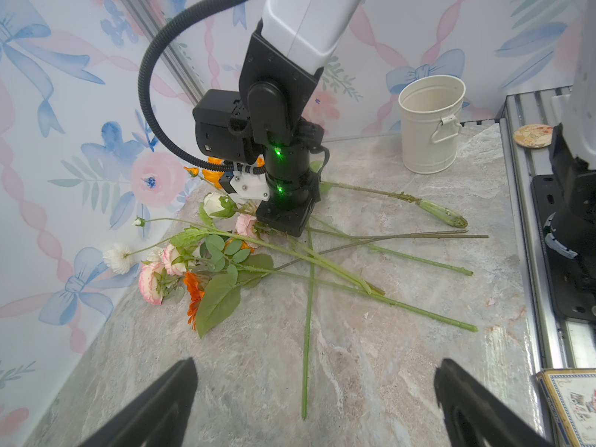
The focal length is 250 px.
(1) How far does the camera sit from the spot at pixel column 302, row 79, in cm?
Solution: 20.7 centimetres.
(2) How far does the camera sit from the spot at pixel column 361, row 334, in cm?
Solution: 32.8 centimetres.
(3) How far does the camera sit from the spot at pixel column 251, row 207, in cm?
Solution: 49.5 centimetres.
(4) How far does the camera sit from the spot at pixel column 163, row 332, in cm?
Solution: 46.4 centimetres.
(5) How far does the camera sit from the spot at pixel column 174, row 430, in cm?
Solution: 8.3 centimetres.
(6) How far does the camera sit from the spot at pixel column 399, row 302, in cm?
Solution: 32.4 centimetres.
